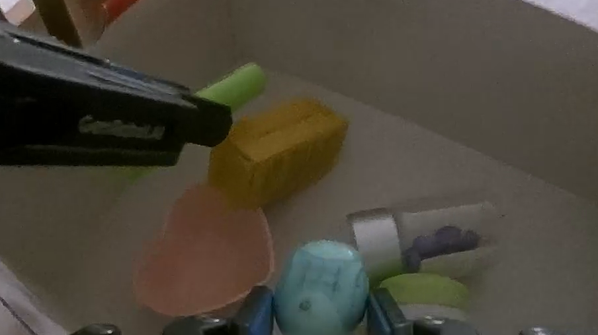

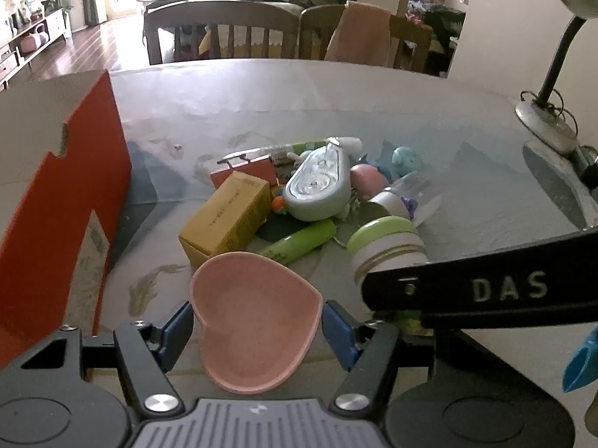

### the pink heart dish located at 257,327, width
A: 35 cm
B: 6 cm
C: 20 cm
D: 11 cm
B

